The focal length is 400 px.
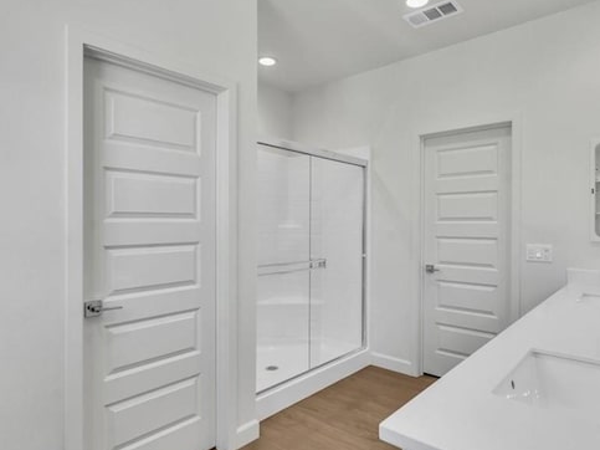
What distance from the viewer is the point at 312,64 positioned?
3597mm

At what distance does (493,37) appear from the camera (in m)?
2.96

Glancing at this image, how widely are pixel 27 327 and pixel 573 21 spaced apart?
138 inches

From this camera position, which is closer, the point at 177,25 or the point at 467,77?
the point at 177,25

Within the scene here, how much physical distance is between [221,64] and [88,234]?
1.15 m

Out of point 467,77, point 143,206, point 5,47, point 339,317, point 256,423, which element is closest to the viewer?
point 5,47

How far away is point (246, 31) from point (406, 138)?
1682 millimetres

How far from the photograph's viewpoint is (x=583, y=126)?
2.55m

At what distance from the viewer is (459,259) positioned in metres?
3.23

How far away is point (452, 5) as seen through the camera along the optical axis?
2.61 m

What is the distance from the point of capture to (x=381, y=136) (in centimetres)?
363

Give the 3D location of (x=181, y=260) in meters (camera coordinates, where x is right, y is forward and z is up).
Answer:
(-0.62, 2.15, -0.19)

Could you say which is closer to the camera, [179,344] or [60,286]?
[60,286]

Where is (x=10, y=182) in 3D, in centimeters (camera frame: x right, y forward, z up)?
(-108, 156, 16)

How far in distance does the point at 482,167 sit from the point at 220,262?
2167 millimetres

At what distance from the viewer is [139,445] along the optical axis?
6.53 ft

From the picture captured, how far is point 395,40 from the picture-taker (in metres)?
3.12

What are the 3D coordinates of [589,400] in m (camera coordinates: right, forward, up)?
(0.87, 1.16, -0.53)

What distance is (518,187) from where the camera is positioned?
9.31 ft

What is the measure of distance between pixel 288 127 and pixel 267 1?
1767 millimetres

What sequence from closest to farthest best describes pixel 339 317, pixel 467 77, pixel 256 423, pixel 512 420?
pixel 512 420 → pixel 256 423 → pixel 467 77 → pixel 339 317

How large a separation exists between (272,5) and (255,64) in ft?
1.76

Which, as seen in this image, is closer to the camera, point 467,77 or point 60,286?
point 60,286
